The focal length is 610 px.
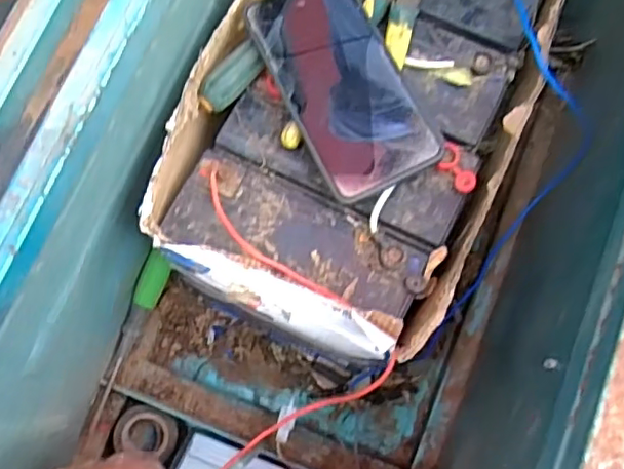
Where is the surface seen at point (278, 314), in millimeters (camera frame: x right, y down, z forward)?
(-21, 51, 387)

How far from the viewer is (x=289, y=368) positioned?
1.823 ft

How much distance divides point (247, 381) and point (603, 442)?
1.221 feet

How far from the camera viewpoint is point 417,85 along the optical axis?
1.441ft

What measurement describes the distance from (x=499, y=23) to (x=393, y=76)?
0.102 m

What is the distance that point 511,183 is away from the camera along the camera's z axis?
59.3 cm

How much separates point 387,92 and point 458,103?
0.200 ft

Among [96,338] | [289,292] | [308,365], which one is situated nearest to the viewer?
[289,292]

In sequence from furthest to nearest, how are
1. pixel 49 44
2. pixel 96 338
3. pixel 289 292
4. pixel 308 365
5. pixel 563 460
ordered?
pixel 308 365 → pixel 96 338 → pixel 289 292 → pixel 49 44 → pixel 563 460

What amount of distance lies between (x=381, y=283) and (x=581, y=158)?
0.188m

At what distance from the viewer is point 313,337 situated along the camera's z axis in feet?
1.289

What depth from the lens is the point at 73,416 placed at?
49.1cm

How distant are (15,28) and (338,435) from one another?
0.423m

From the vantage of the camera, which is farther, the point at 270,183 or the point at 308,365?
the point at 308,365

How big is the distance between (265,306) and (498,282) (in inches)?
10.01

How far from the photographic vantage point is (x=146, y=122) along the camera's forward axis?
42.1 cm

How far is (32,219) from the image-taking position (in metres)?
0.289

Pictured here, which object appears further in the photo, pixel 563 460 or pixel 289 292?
pixel 289 292

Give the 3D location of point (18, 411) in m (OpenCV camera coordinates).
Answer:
(-0.194, 0.117, 0.402)

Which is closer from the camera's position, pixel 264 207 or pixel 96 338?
pixel 264 207

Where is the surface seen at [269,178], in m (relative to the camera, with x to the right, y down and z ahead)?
(-0.030, -0.039, 0.423)

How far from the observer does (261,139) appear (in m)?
0.429

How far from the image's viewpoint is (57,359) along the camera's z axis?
0.431 meters
